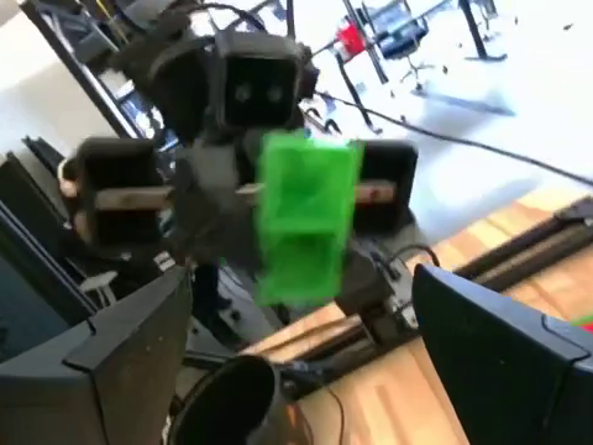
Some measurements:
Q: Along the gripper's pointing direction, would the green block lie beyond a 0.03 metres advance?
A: Yes.
